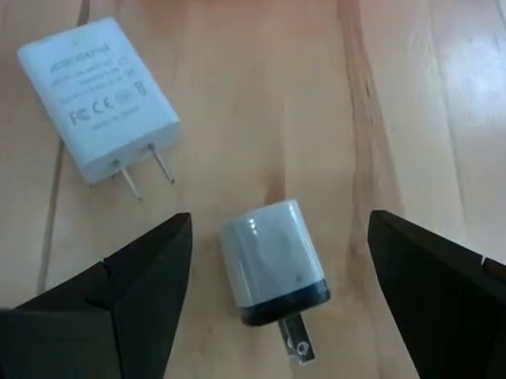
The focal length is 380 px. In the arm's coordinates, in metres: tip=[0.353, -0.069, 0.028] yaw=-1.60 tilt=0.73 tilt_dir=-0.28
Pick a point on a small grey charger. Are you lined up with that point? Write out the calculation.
Small grey charger: pixel (273, 260)
Going straight down, the gripper lands at: (277, 243)
Offset right in the image ≈ -0.002 m
Offset up in the image ≈ -0.006 m
Image right, in the arm's axes = (cos(yaw), sin(yaw)) = (cos(-1.60), sin(-1.60)) = (-0.029, -1.000)
Image up, in the arm's axes = (-sin(yaw), cos(yaw)) = (1.000, -0.029)
Move = offset right × image right + offset up × image up = -0.002 × (-0.029, -1.000) + (-0.006) × (1.000, -0.029) = (-0.006, 0.002) m
Target = tip + move = (0.353, -0.069) + (-0.006, 0.002) = (0.347, -0.067) m
Length of the move = √((-0.006)² + 0.002²) = 0.006 m
Lined up (within 0.02 m)? 0.006 < 0.02, so yes
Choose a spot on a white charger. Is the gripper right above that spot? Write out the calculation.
White charger: pixel (99, 96)
Going straight down, the gripper lands at: (277, 243)
Offset right in the image ≈ -0.061 m
Offset up in the image ≈ 0.044 m
Image right, in the arm's axes = (cos(yaw), sin(yaw)) = (cos(-1.60), sin(-1.60)) = (-0.029, -1.000)
Image up, in the arm's axes = (-sin(yaw), cos(yaw)) = (1.000, -0.029)
Move = offset right × image right + offset up × image up = -0.061 × (-0.029, -1.000) + 0.044 × (1.000, -0.029) = (0.046, 0.060) m
Target = tip + move = (0.353, -0.069) + (0.046, 0.060) = (0.399, -0.009) m
Length of the move = √(0.046² + 0.060²) = 0.076 m
Lined up (within 0.02 m)? 0.076 ≥ 0.02, so no
